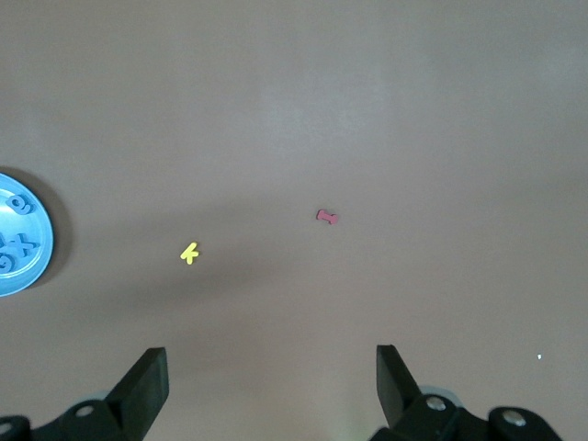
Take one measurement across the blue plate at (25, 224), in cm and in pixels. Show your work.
Real span: about 15.3 cm
Opposite edges: (26, 188), (26, 287)
Span in the image = 287 - 188 = 99 px
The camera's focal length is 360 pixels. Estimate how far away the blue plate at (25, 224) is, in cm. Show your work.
Distance from the camera = focal length * real span / span in the image = 360 * 15.3 / 99 = 55.6 cm
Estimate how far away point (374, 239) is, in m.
0.609
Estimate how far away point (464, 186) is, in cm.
60.7
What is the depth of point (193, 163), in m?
0.559
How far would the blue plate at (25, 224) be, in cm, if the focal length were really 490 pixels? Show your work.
Distance from the camera = focal length * real span / span in the image = 490 * 15.3 / 99 = 75.7 cm
